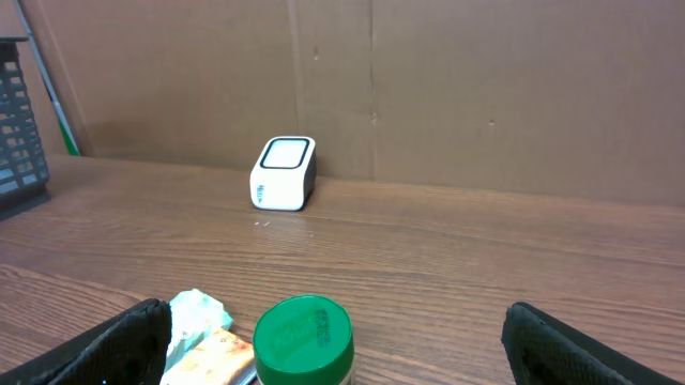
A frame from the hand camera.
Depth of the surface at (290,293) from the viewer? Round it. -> 38 centimeters.
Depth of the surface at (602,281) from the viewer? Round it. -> 37 centimeters.
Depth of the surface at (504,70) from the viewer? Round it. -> 51 centimeters.
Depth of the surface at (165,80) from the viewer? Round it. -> 75 centimeters.
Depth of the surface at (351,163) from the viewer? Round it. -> 67 centimeters.
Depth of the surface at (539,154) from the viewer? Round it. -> 54 centimeters.
